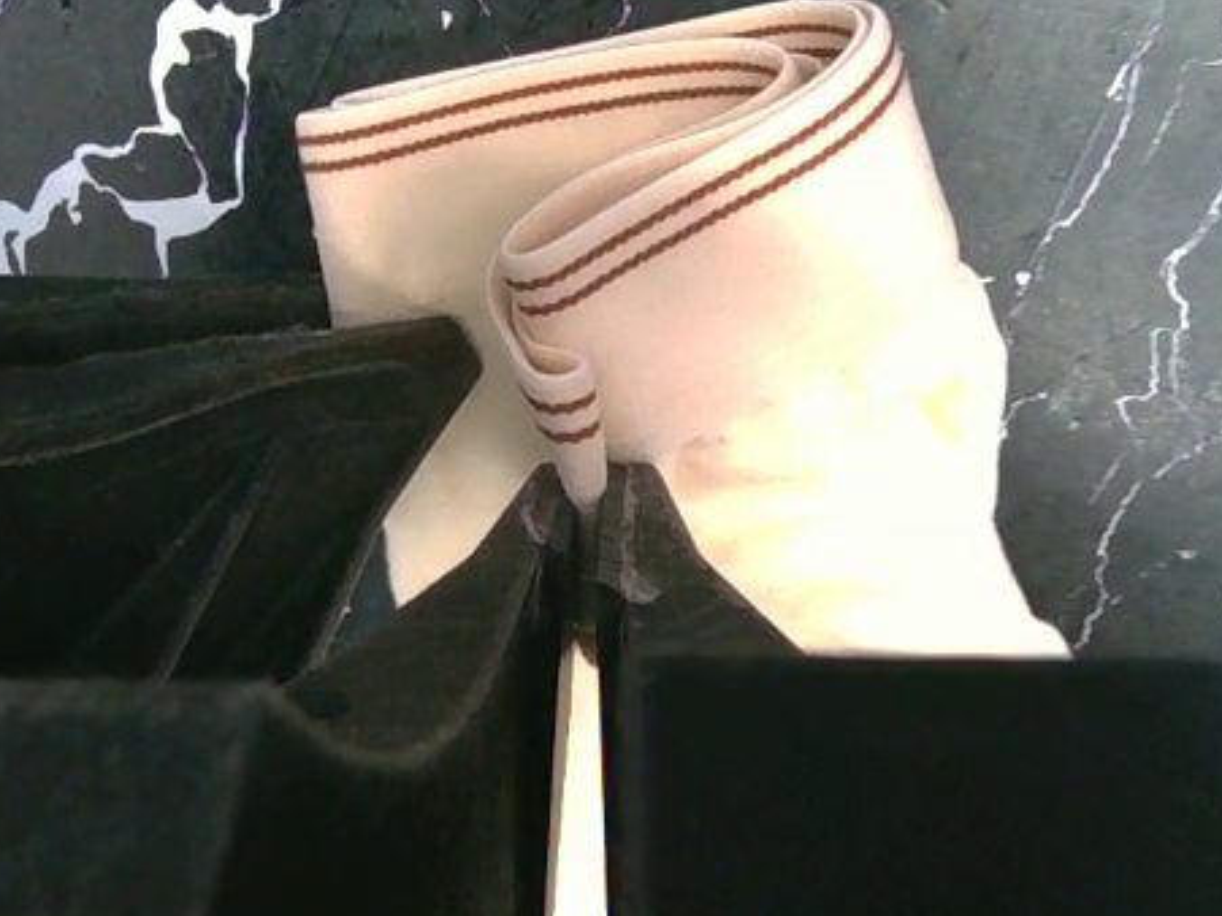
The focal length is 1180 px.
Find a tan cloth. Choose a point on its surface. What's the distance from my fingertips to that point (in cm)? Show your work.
Where the fingertips would meet: at (590, 493), depth: about 14.9 cm
Tan cloth: at (654, 199), depth: about 13.7 cm
Ahead = object depth - fingertip depth = 13.7 - 14.9 = -1.2 cm
Right of the fingertips: about 0.8 cm
Down from the fingertips: about -3.5 cm
Total distance = sqrt(ahead^2 + right^2 + down^2) = sqrt((-1.2)^2 + 0.8^2 + (-3.5)^2) = 3.8 cm
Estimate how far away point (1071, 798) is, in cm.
3.2
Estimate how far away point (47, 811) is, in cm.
3.1
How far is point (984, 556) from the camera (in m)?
0.17
